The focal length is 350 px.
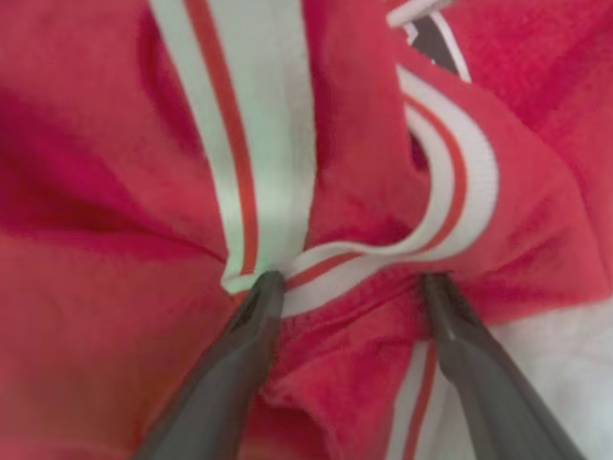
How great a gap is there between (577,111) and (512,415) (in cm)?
7.1

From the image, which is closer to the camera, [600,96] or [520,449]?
[520,449]

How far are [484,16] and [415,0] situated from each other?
1.7 centimetres

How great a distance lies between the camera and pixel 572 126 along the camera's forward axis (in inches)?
2.99

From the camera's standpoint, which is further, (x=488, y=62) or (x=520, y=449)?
(x=488, y=62)

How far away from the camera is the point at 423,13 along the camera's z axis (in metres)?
0.08

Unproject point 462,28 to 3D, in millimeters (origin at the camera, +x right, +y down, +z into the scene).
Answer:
(38, -50, 82)

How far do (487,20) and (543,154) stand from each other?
0.119 feet

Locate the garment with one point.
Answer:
(81, 187)

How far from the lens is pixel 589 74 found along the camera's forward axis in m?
0.07

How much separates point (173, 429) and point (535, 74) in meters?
0.11

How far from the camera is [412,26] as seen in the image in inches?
3.33

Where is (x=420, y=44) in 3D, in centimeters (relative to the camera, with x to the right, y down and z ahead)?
(2.8, -4.6, 8.4)

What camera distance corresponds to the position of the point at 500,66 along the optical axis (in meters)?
0.08

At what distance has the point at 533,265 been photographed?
79 mm

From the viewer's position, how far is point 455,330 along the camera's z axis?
0.250 feet

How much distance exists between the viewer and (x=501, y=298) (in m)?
0.08
